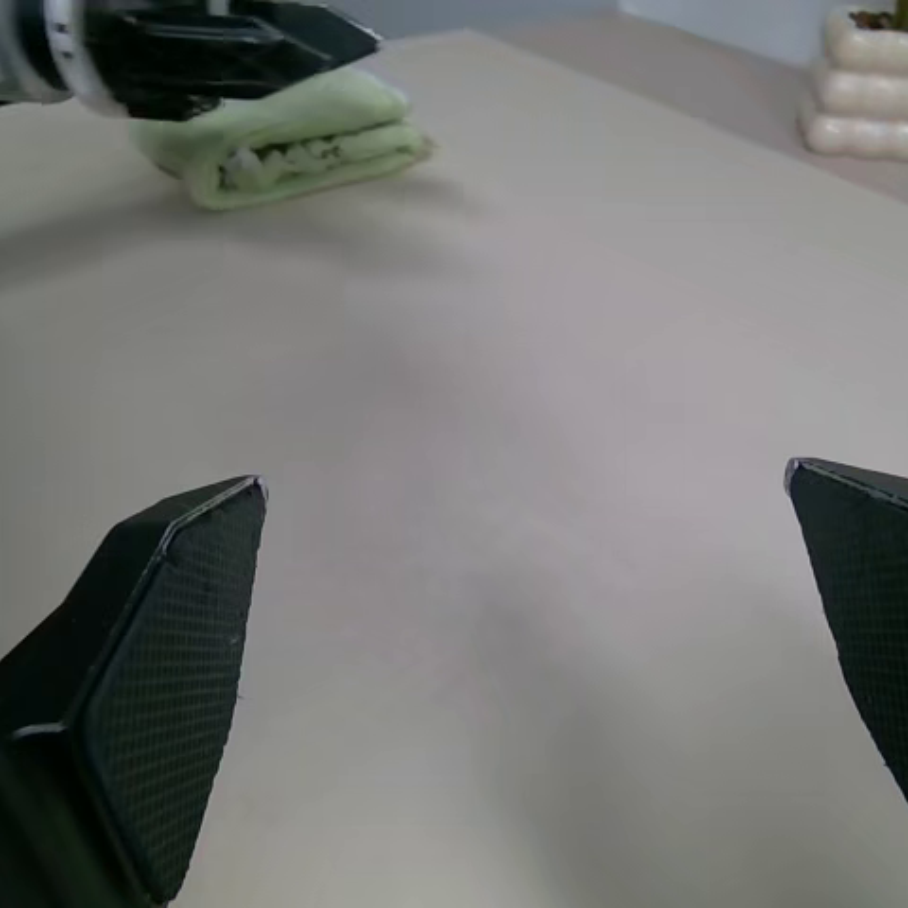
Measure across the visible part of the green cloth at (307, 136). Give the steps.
Physical span ≈ 14.8 cm
Edge pixels: (170, 173), (410, 110)
Apparent span = √((410 − 170)² + (173 − 110)²) = 248 px
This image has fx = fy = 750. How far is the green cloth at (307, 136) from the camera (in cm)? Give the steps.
Depth = focal length × physical span ÷ apparent span = 750 × 14.8 ÷ 248 = 44.8 cm
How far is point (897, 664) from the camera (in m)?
0.08
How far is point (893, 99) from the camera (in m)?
0.50
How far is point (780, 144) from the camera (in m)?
0.54
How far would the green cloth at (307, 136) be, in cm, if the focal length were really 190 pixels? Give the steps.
Depth = focal length × physical span ÷ apparent span = 190 × 14.8 ÷ 248 = 11.3 cm
